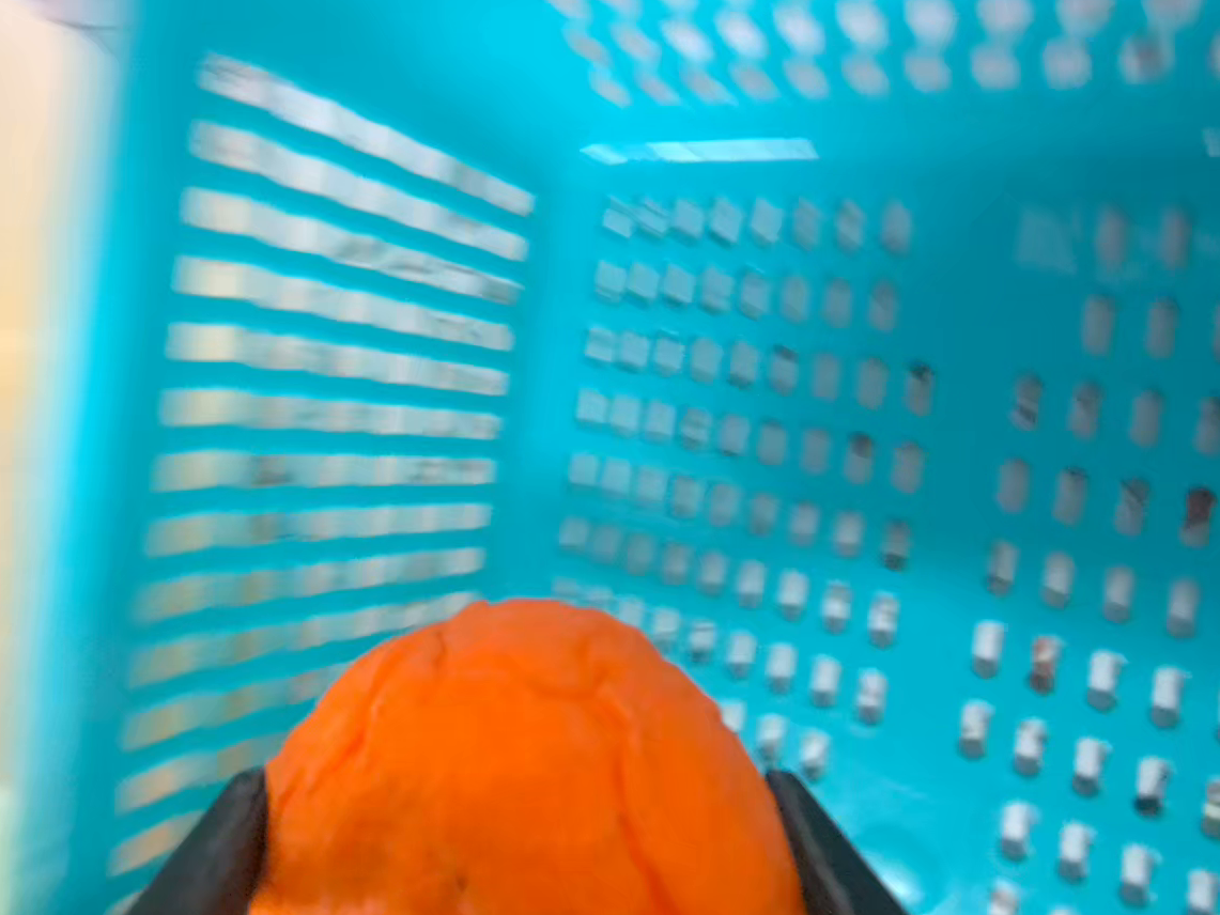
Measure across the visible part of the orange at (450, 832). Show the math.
True size ≈ 5.3 cm
Edges: (268, 832), (784, 832)
Size in the image = 784 − 268 = 516 px
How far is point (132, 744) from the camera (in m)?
0.123
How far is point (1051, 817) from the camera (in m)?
0.134
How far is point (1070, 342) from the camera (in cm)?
13.5
